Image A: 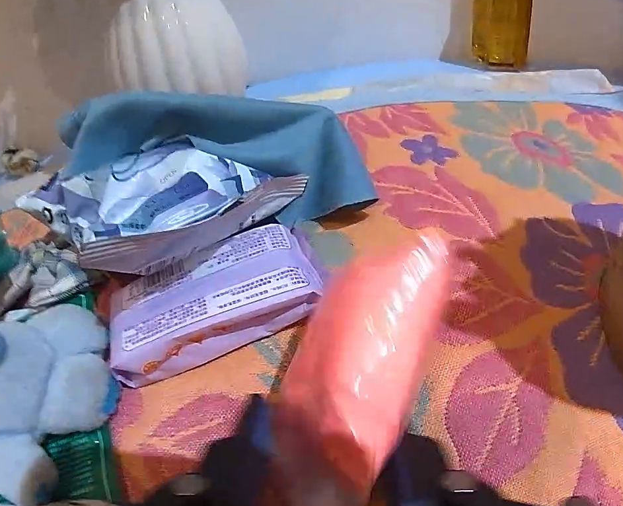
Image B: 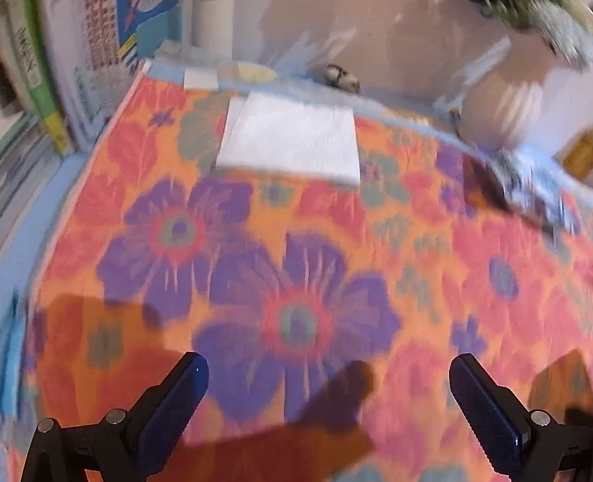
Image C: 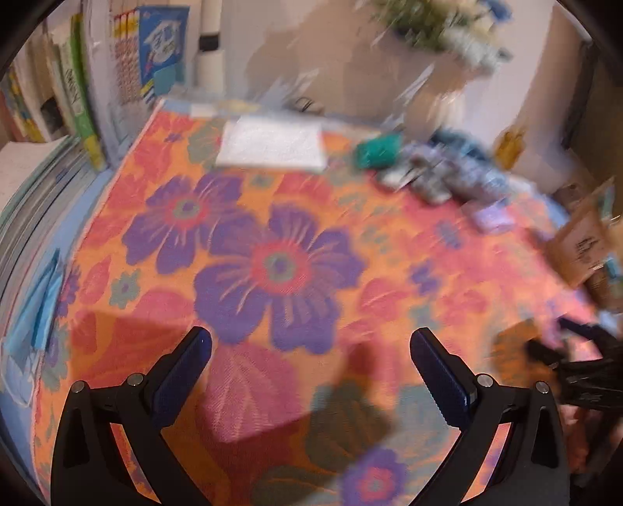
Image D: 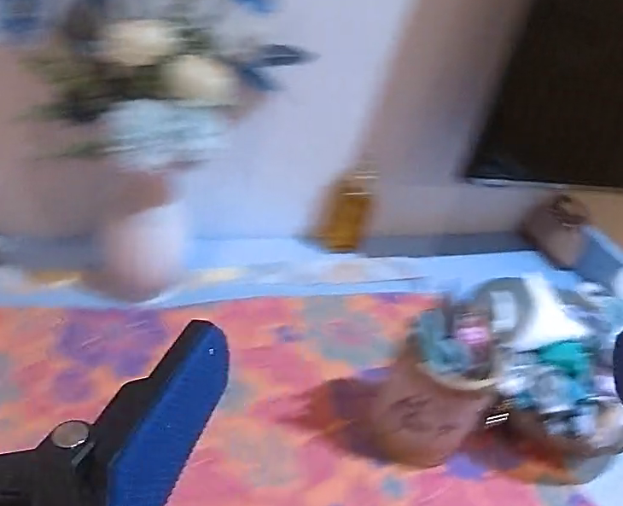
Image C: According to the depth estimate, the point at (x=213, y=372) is eleven centimetres from the camera.
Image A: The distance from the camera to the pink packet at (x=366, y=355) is eight centimetres.
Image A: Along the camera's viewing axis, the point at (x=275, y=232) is sixteen centimetres out.
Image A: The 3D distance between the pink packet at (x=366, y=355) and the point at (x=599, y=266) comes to thirteen centimetres.
